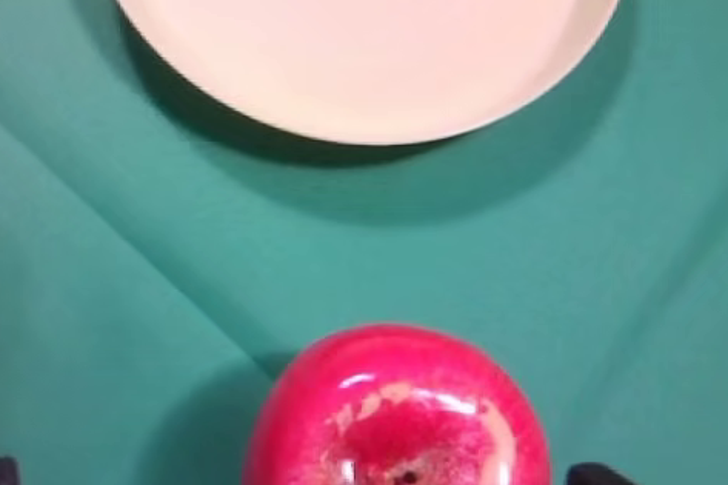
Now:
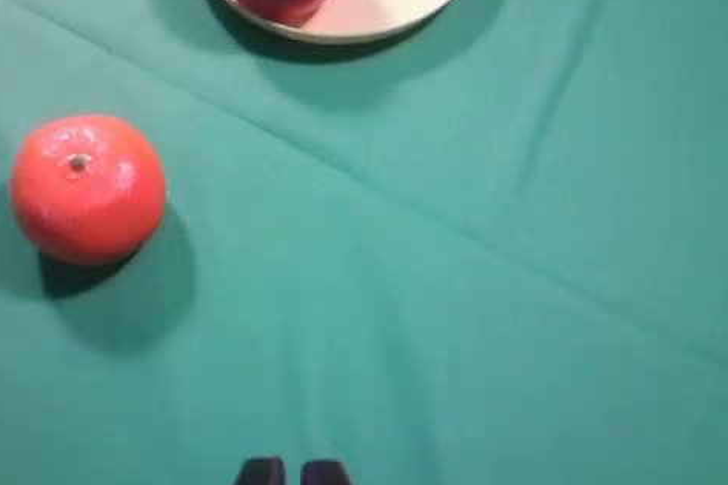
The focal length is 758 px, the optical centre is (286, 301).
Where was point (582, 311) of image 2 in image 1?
out of view
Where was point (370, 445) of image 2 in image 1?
out of view
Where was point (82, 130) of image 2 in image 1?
out of view
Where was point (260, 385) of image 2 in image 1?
out of view
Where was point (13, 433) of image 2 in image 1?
out of view
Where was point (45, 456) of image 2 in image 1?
out of view
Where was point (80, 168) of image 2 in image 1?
out of view
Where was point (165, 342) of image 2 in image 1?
out of view
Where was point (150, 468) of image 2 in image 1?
out of view
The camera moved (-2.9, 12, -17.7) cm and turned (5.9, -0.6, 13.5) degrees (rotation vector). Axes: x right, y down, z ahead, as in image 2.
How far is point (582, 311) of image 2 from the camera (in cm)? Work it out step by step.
In image 1: out of view, so can't triangulate
Depth ≈ 39.0 cm
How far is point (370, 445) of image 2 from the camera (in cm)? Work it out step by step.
In image 1: out of view, so can't triangulate
Depth ≈ 36.9 cm
